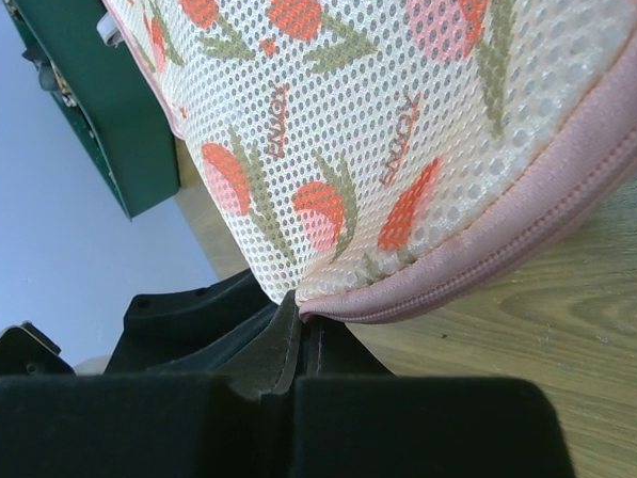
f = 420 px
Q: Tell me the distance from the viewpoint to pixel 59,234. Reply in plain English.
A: About 68 cm.
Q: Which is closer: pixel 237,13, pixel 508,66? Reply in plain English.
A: Pixel 508,66 is nearer the lens.
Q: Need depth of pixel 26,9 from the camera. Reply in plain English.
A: About 44 cm.
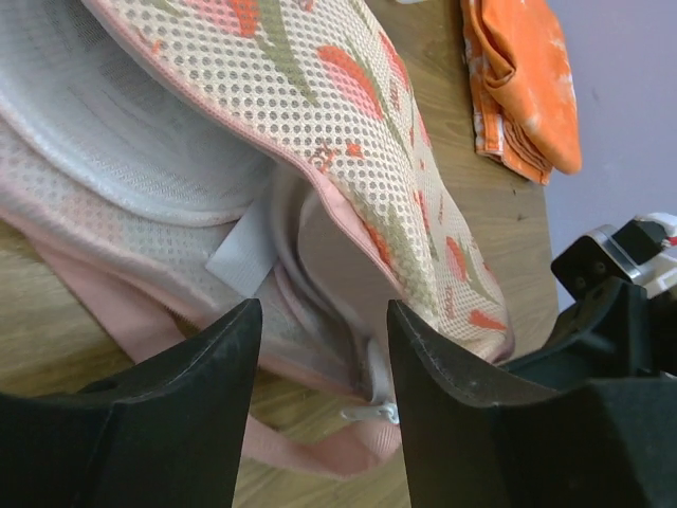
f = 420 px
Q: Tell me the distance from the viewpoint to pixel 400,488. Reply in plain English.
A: About 26 cm.
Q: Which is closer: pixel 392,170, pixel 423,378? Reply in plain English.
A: Pixel 423,378 is nearer the lens.
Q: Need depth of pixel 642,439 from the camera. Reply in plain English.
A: About 3 cm.
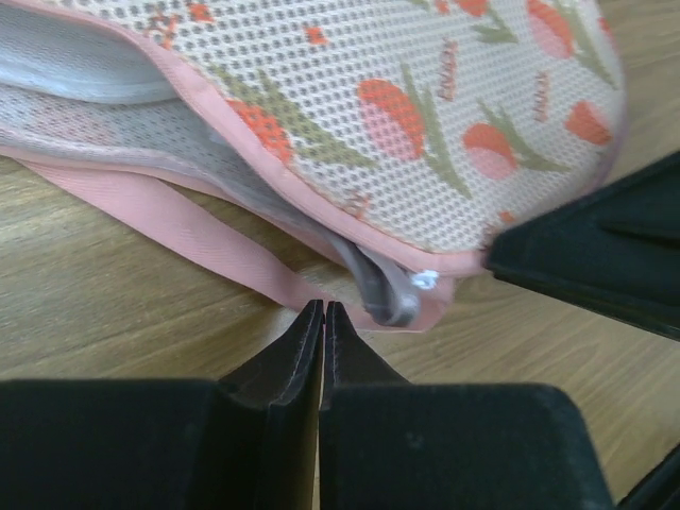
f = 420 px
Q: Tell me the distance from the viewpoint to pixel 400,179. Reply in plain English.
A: About 14 cm.
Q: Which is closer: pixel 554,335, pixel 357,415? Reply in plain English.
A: Pixel 357,415 is nearer the lens.
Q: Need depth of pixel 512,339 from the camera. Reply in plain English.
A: About 23 cm.
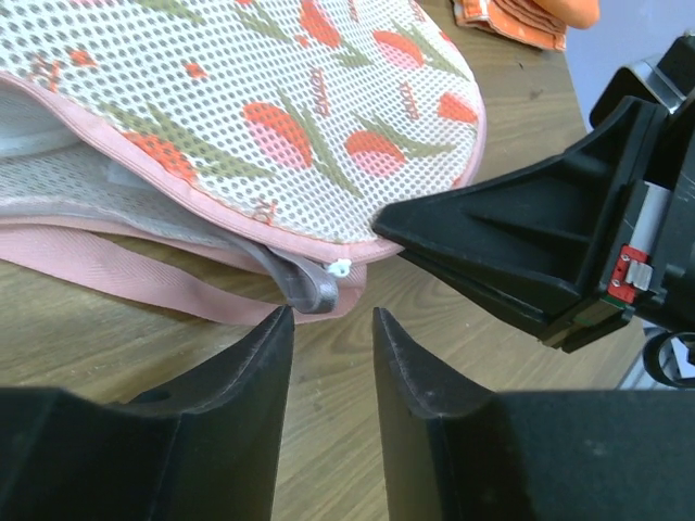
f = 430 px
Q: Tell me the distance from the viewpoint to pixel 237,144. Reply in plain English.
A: About 14 cm.
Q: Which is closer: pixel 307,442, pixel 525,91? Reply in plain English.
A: Pixel 307,442 is nearer the lens.
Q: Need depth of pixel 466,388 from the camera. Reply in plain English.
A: About 8 cm.
